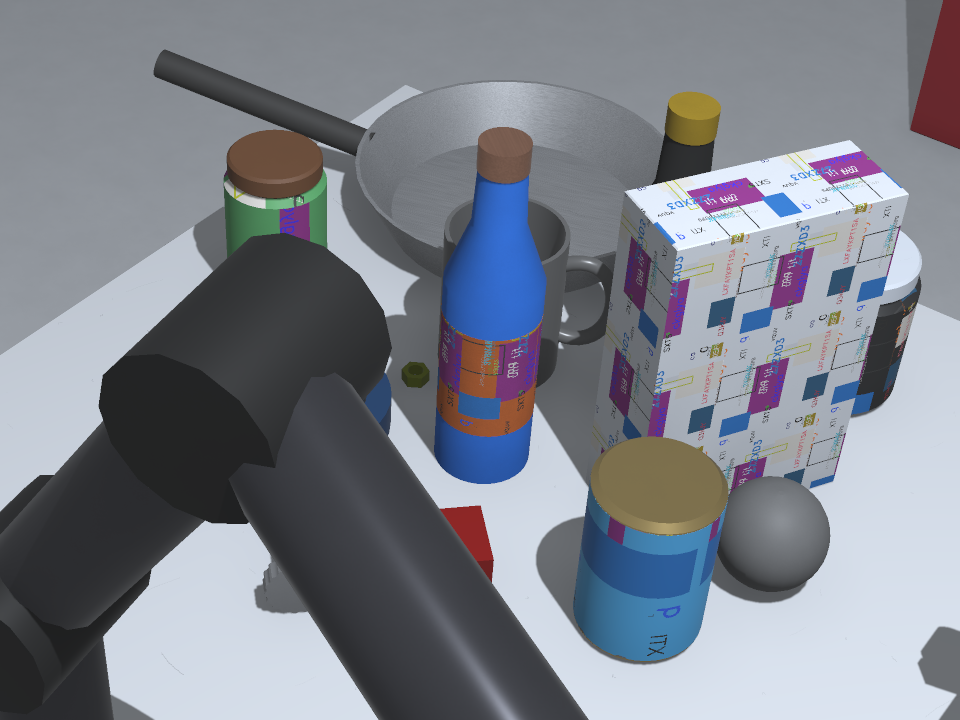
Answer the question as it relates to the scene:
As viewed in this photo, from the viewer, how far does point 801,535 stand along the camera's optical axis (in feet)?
3.153

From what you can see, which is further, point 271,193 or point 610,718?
point 271,193

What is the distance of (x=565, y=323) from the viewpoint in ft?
3.881

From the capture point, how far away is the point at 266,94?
4.184 feet

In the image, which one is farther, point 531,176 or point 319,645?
point 531,176

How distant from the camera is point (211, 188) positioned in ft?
9.042

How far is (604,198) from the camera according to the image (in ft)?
4.245

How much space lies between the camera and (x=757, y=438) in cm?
101.4

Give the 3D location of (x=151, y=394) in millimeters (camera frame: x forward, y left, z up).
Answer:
(540, 104, -11)

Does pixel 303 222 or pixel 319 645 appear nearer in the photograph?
pixel 319 645

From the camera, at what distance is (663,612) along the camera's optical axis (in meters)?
0.926

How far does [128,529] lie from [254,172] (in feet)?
1.745

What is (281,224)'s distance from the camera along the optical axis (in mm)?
1124

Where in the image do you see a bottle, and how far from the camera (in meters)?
(491, 322), 0.975 meters

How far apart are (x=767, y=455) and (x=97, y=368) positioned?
0.436 meters

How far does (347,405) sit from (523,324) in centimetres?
44.2

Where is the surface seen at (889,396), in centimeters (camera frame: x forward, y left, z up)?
(114.3, -27.3, -2.4)

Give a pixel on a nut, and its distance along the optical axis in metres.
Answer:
(415, 374), 1.133 metres

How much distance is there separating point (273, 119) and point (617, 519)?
51.7 cm
